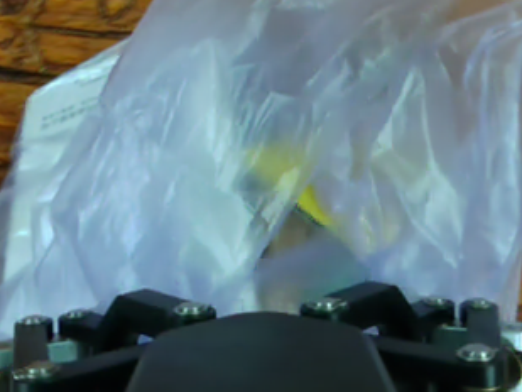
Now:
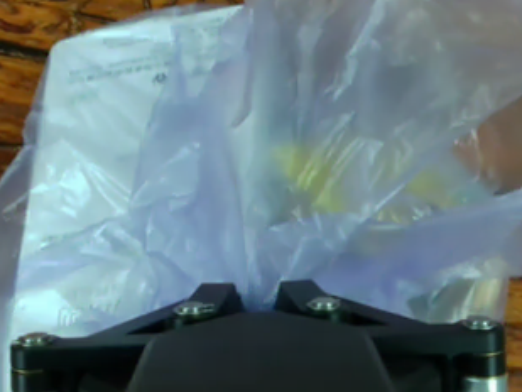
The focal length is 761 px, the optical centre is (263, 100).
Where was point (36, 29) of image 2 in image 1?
out of view
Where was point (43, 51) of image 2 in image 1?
out of view
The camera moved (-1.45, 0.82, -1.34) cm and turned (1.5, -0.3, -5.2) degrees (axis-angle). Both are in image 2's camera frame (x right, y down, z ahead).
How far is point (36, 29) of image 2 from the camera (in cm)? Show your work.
Same point in image 1: out of view, so can't triangulate
Depth by eye ≈ 40.0 cm
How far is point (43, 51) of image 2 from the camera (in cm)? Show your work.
Same point in image 1: out of view, so can't triangulate
Depth by eye ≈ 39.9 cm
